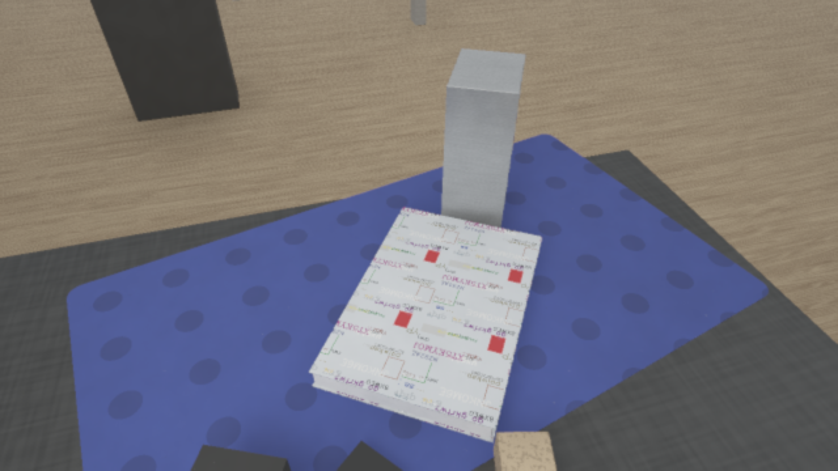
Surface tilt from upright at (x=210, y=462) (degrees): 90°
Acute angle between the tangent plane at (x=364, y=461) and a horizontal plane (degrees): 0°
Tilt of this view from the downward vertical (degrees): 48°
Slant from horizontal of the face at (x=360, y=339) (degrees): 0°
